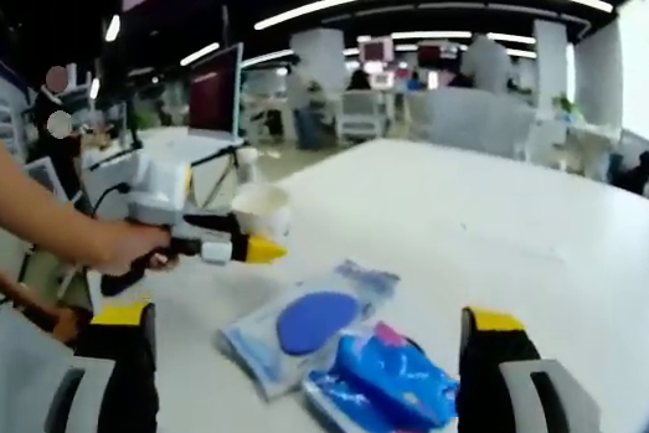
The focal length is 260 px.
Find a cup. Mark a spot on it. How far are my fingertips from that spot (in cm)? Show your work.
Where the fingertips would meet: at (325, 299), depth ≈ 12.8 cm
Cup: at (259, 206), depth ≈ 32.1 cm
Ahead = object depth − fingertip depth = 32.1 − 12.8 = 19.3 cm
Right of the fingertips ≈ -6.5 cm
Down from the fingertips ≈ -3.8 cm
Total distance = √(ahead² + right² + down²) = √(19.3² + (-6.5)² + (-3.8)²) = 20.7 cm
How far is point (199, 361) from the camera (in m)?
0.245
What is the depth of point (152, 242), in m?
0.238
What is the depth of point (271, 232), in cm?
29.8
